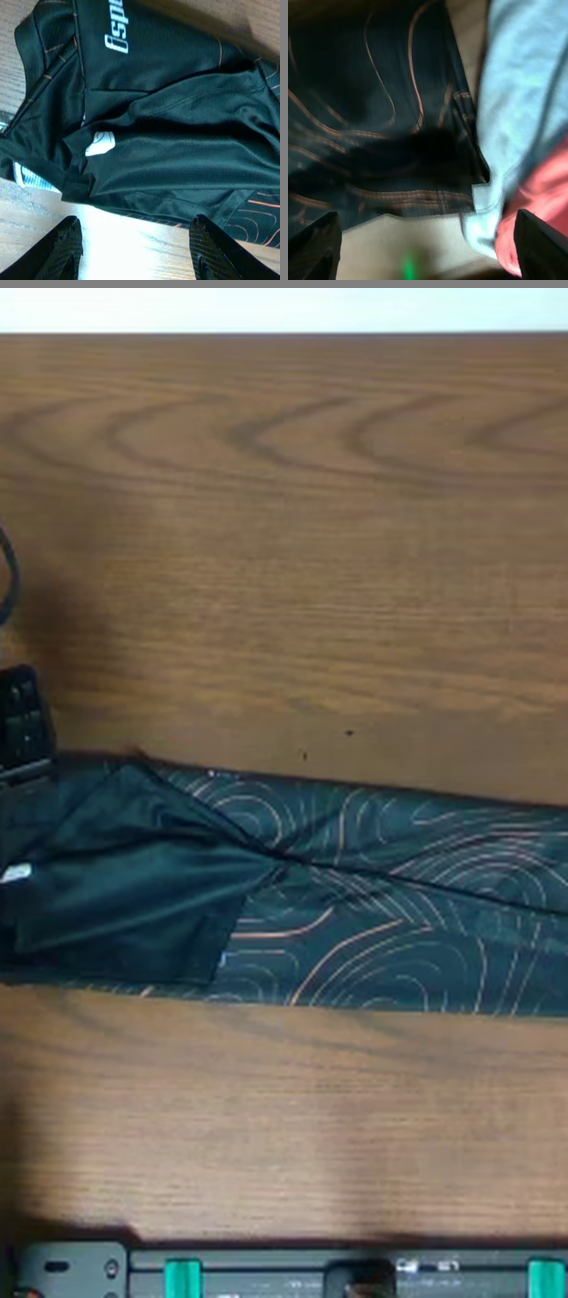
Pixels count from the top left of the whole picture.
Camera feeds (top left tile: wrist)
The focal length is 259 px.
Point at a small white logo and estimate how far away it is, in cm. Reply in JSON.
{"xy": [98, 141], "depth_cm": 18.3}
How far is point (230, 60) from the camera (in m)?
0.171
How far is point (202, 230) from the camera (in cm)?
8.1
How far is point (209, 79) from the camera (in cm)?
17.3
